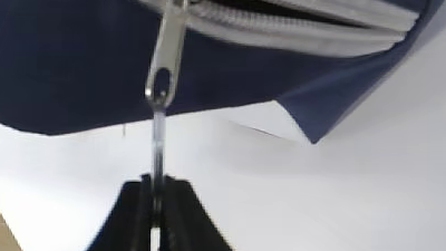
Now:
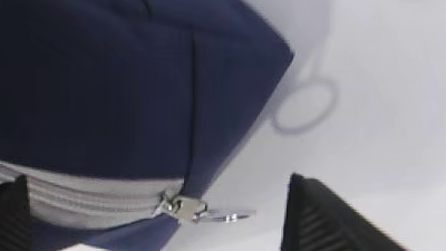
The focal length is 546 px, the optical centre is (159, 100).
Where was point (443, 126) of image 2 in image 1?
out of view
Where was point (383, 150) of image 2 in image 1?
out of view
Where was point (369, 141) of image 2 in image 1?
out of view
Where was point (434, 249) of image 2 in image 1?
out of view
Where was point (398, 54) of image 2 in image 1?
out of view
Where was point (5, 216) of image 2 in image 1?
on the gripper
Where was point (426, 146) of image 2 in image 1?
out of view
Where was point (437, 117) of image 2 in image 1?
out of view
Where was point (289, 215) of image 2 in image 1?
on the gripper
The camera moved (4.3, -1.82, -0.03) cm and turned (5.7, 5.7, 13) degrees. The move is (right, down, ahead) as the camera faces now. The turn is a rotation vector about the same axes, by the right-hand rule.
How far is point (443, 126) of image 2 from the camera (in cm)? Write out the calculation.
Same point in image 1: out of view, so can't triangulate
Depth by eye ≈ 24.8 cm
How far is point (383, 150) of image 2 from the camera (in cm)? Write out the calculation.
Same point in image 1: out of view, so can't triangulate
Depth by eye ≈ 25.7 cm
